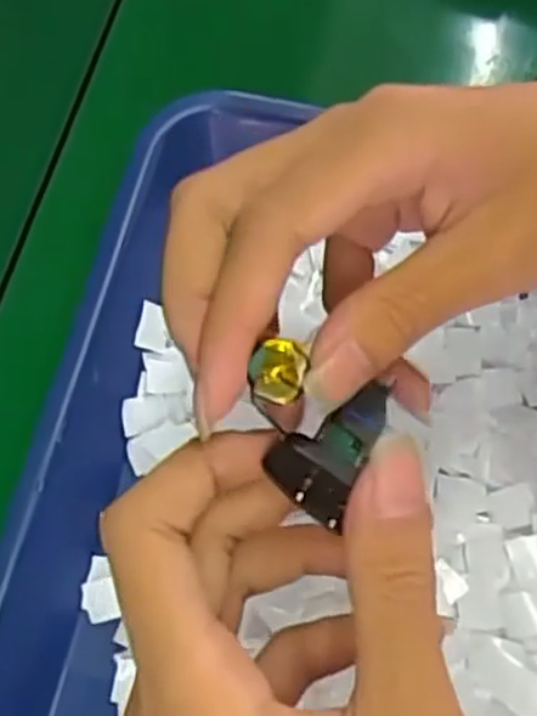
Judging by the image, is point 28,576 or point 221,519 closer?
point 221,519

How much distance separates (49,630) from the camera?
334 millimetres

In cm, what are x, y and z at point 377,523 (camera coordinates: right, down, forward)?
(2.4, 3.6, 18.7)

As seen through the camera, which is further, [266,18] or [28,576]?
[266,18]

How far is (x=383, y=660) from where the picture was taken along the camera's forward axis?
0.18 m

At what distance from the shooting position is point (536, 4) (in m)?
0.44

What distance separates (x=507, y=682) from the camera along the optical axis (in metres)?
0.31

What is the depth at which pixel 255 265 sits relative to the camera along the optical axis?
18.6 centimetres

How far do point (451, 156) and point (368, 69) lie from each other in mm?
371

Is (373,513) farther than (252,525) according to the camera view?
No

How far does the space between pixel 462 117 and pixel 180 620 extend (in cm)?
13.0

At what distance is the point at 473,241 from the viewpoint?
20.3 centimetres

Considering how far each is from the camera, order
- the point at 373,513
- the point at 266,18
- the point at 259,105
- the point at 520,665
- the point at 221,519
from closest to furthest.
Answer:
1. the point at 373,513
2. the point at 221,519
3. the point at 520,665
4. the point at 259,105
5. the point at 266,18

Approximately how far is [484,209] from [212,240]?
0.07 meters

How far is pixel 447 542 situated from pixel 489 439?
45 millimetres

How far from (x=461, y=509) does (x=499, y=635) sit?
46mm

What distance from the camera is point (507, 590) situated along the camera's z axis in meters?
0.32

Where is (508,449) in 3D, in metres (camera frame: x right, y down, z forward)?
(0.096, 0.036, 0.337)

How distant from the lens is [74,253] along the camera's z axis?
1.803 ft

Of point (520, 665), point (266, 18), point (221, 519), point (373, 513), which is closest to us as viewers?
point (373, 513)

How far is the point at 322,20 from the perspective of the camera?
0.50 meters

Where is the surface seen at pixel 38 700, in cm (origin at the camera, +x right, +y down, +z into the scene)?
(-8.9, 13.1, 33.2)

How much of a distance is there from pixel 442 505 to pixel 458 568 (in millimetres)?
24
